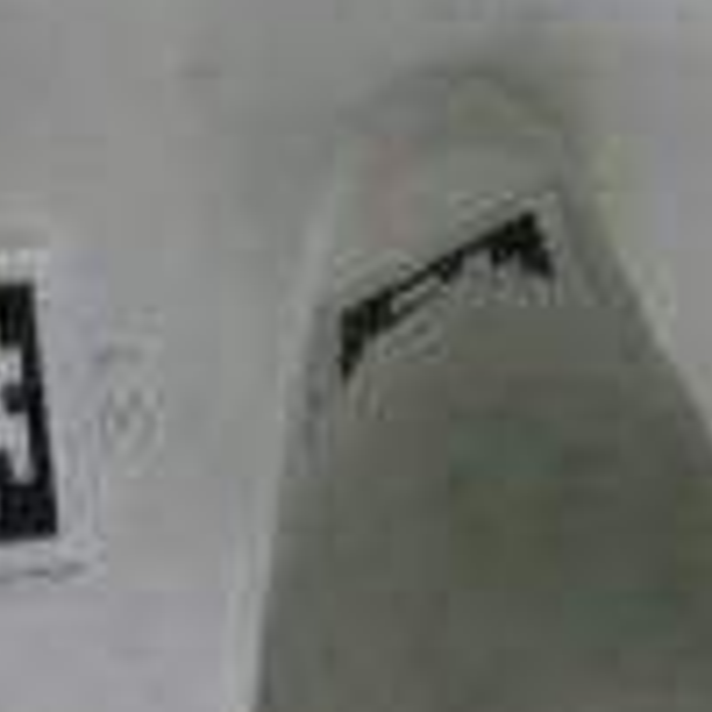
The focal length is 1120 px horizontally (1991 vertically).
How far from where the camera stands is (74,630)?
0.153m

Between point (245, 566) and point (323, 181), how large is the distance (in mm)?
31

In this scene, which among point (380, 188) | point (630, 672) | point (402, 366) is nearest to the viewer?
point (630, 672)

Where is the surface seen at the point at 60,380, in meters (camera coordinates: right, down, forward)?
(-0.037, 0.002, 0.147)

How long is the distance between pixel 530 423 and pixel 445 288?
30 mm

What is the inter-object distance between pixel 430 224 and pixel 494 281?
0.026 meters

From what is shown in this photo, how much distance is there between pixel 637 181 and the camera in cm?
14.1

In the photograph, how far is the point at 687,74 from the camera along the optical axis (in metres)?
0.139

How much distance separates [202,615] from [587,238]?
0.225 ft

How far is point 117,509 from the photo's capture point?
0.491 feet

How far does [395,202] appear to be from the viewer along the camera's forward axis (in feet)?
0.406

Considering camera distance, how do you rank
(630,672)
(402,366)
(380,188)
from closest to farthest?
(630,672)
(402,366)
(380,188)

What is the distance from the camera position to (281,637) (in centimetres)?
7.7

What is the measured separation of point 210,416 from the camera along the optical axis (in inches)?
5.80

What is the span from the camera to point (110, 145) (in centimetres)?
14.2

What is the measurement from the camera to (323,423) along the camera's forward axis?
0.303 feet

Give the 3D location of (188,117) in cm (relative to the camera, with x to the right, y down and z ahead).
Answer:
(-2.0, -1.6, 14.1)

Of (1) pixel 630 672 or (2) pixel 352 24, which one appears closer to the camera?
(1) pixel 630 672

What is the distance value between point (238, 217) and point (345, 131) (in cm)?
1.5

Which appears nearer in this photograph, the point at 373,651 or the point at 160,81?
the point at 373,651

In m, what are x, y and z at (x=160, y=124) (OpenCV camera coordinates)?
(-0.024, -0.016, 0.141)

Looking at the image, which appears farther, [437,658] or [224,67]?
[224,67]

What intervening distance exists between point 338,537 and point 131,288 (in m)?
0.077
